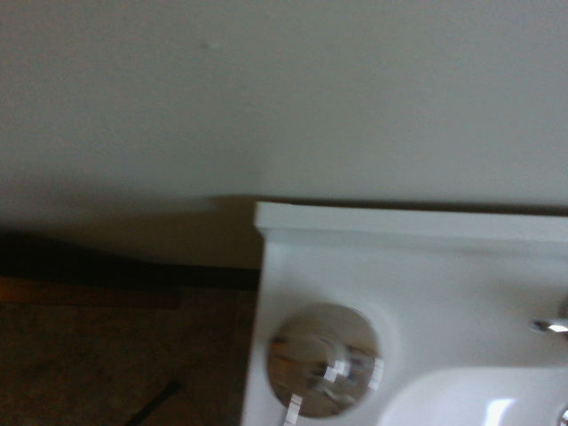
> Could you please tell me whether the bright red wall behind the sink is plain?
The wall is pale grey, not red.
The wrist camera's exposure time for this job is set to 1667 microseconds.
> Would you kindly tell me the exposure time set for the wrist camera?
1667 microseconds
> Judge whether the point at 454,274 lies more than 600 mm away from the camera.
No.
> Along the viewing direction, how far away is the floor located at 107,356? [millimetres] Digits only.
1354
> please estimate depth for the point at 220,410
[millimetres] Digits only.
1289
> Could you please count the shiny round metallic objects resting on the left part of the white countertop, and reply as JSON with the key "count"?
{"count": 1}
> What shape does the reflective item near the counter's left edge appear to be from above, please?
It looks round, like a circle.
